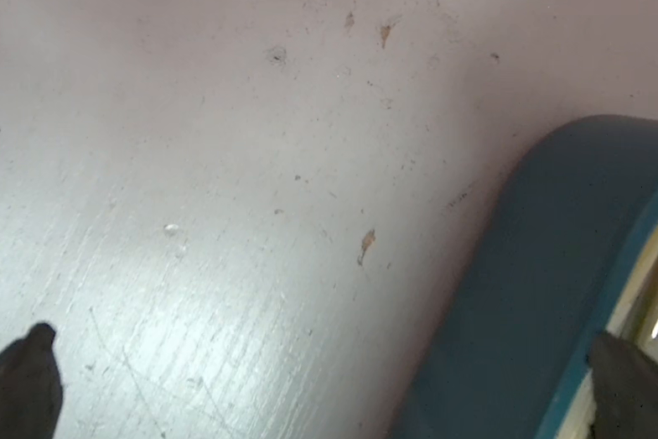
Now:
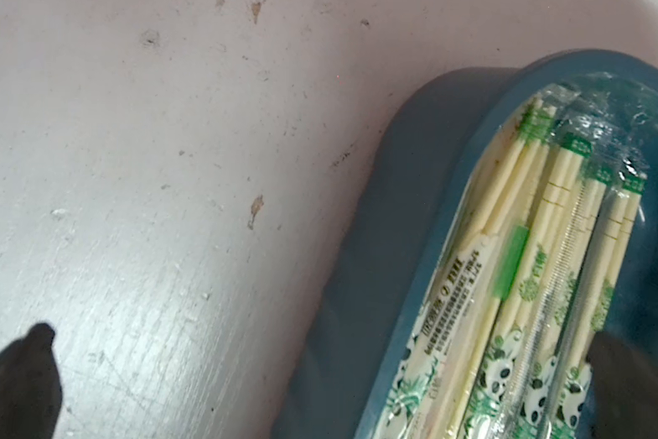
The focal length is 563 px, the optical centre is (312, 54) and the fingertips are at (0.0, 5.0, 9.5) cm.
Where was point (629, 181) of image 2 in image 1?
out of view
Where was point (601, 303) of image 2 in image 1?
out of view
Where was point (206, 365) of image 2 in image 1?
[302, 404]
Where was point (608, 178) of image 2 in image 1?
out of view
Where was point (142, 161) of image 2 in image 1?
[257, 182]
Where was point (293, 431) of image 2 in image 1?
out of view
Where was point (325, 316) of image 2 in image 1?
[435, 365]
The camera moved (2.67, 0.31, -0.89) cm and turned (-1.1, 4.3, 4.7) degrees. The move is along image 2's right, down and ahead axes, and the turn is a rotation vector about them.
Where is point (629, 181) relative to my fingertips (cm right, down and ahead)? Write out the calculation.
In image 1: out of view, so can't triangulate
Depth by eye: about 22.8 cm
Right of the camera: about 12.9 cm
Down from the camera: about 4.8 cm
From the fingertips = (right, down, depth) - fingertips = (12.9, 4.8, 22.8) - (0.0, 5.0, 9.5) = (12.9, -0.2, 13.3) cm
Between the fingers? no
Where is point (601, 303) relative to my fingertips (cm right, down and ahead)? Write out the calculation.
In image 1: out of view, so can't triangulate
Depth by eye: about 22.7 cm
Right of the camera: about 11.7 cm
Down from the camera: about 9.4 cm
From the fingertips = (right, down, depth) - fingertips = (11.7, 9.4, 22.7) - (0.0, 5.0, 9.5) = (11.7, 4.4, 13.2) cm
Between the fingers? no
